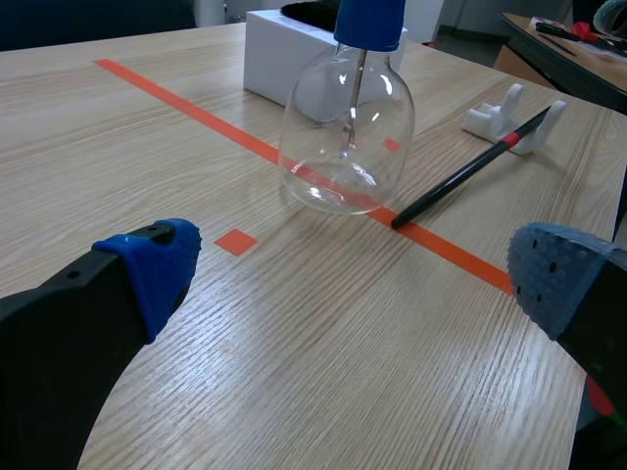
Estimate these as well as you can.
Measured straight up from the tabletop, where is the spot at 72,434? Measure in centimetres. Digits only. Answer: 8.9
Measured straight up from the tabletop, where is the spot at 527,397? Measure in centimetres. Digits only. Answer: 0.0
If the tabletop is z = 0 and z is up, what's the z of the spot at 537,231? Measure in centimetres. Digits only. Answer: 11.6
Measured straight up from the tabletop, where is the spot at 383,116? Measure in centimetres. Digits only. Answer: 7.7
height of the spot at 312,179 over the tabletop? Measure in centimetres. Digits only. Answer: 2.8
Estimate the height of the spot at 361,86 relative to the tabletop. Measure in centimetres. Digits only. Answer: 9.0
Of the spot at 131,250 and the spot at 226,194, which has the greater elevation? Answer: spot at 131,250
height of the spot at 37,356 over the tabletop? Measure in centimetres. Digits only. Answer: 10.7
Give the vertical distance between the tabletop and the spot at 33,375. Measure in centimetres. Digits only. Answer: 10.6
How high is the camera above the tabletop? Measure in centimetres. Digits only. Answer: 16.8
